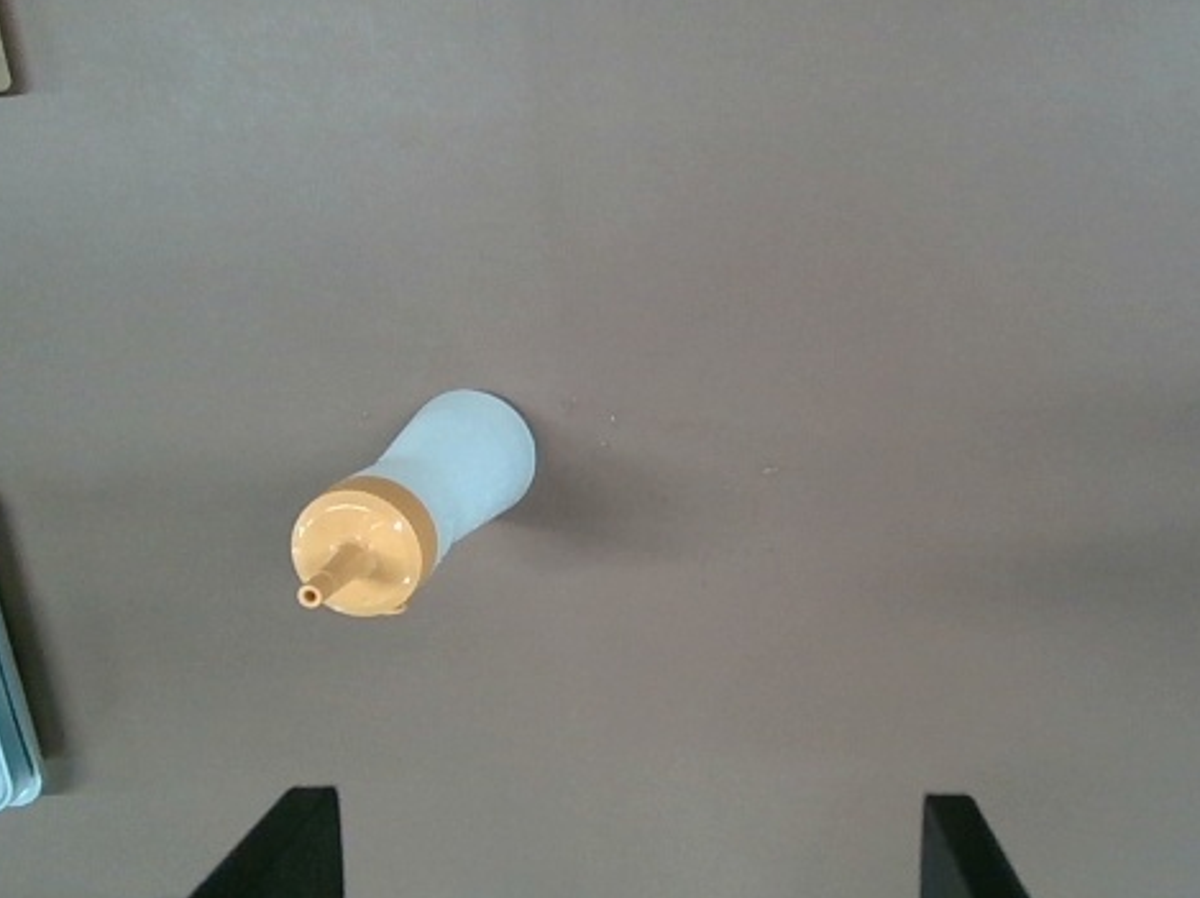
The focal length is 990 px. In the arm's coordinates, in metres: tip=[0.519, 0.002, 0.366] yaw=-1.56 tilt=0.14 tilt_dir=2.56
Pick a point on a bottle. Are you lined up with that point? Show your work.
Bottle: at (413, 505)
Going straight down, the gripper lands at: (731, 407)
Error right in the picture ≈ -0.119 m
Error up in the picture ≈ -0.013 m
Picture right, in the arm's axes = (cos(yaw), sin(yaw)) = (cos(-1.56), sin(-1.56)) = (0.011, -1.000)
Picture up, in the arm's axes = (-sin(yaw), cos(yaw)) = (1.000, 0.011)
Move = error right × picture right + error up × picture up = -0.119 × (0.011, -1.000) + (-0.013) × (1.000, 0.011) = (-0.014, 0.119) m
Target = tip + move = (0.519, 0.002) + (-0.014, 0.119) = (0.505, 0.121) m
Length of the move = √((-0.014)² + 0.119²) = 0.120 m
Lined up (within 0.02 m)? 0.120 ≥ 0.02, so no
